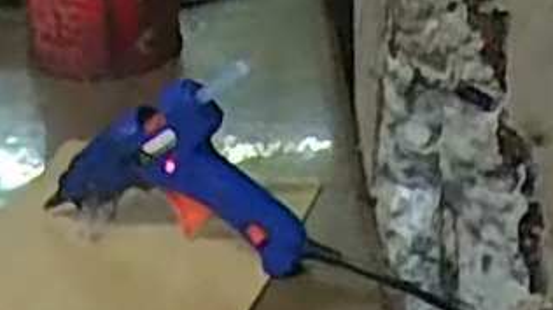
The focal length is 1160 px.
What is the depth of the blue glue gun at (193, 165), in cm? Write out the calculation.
Opposite edges: (60, 175), (306, 250)
Physical span ≈ 12.8 cm
Span in pixels = sqrt((306 - 60)^2 + (250 - 175)^2) = 257 px
Distance = focal length * physical span / span in pixels = 1160 * 12.8 / 257 = 57.8 cm
